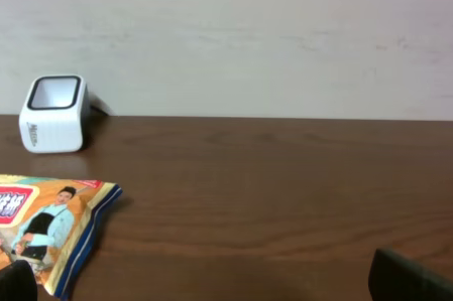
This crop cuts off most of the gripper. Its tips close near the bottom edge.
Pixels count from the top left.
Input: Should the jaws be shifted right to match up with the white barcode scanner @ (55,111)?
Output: Nope.
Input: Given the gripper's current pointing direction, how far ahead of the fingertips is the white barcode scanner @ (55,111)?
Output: About 15.2 inches.
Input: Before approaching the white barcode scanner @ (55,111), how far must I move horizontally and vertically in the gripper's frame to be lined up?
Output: Left: 8.0 inches and down: 2.0 inches.
